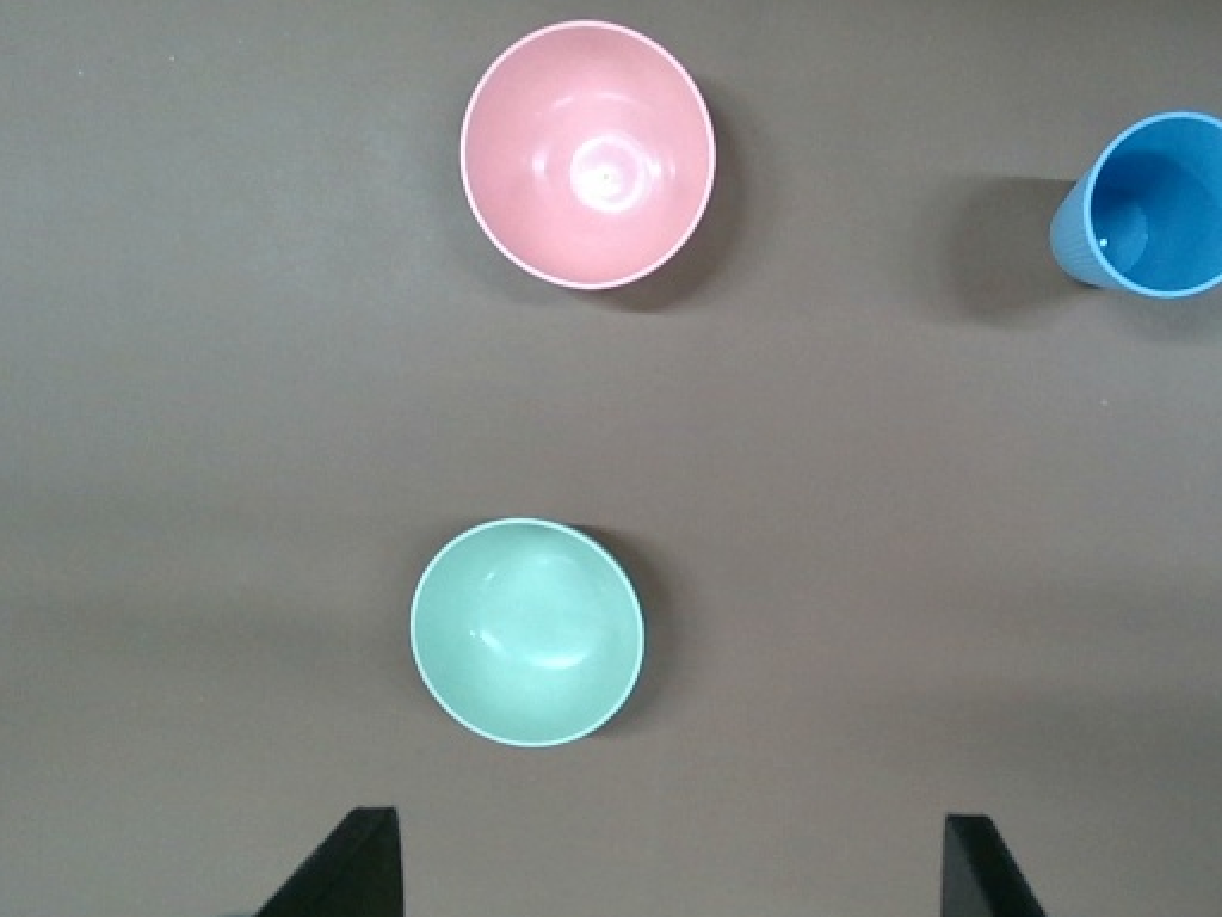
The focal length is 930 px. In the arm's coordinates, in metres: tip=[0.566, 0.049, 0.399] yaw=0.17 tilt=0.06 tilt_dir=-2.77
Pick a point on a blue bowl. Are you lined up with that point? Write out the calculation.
Blue bowl: at (526, 612)
Where the gripper would land: (756, 510)
Gap right in the image ≈ -0.144 m
Gap up in the image ≈ -0.064 m
Image right, in the arm's axes = (cos(yaw), sin(yaw)) = (cos(0.17), sin(0.17)) = (0.986, 0.169)
Image up, in the arm's axes = (-sin(yaw), cos(yaw)) = (-0.169, 0.986)
Move = gap right × image right + gap up × image up = -0.144 × (0.986, 0.169) + (-0.064) × (-0.169, 0.986) = (-0.131, -0.087) m
Goal = tip + move = (0.566, 0.049) + (-0.131, -0.087) = (0.435, -0.038) m
Distance to move = √((-0.131)² + (-0.087)²) = 0.157 m
Lined up (within 0.02 m)? 0.157 ≥ 0.02, so no
